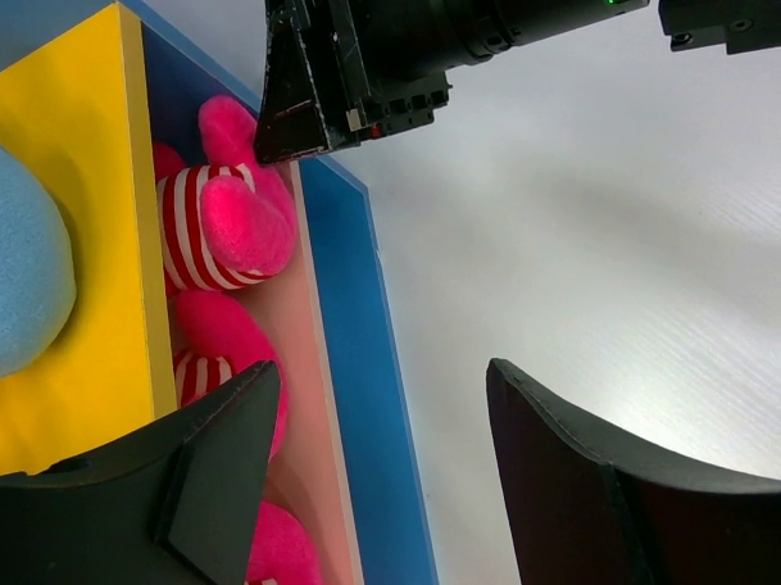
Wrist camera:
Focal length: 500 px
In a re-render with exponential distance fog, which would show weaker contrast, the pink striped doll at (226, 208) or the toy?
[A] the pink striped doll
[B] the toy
A
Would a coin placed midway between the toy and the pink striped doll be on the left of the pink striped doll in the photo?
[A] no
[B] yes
B
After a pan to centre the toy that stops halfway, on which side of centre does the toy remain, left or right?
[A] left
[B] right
A
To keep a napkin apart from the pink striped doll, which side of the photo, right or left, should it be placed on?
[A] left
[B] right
B
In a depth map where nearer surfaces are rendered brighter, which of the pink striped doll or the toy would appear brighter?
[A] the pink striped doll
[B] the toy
B
